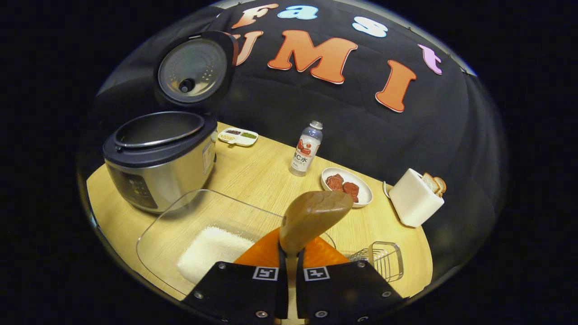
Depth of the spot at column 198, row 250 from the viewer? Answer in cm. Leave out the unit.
14.6
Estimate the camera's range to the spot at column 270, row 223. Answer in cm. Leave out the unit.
25.2
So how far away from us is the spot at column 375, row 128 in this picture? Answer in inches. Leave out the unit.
20.5
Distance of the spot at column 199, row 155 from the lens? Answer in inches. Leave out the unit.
7.5
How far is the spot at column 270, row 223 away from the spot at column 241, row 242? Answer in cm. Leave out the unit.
7.5
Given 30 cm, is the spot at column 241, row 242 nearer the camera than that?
yep
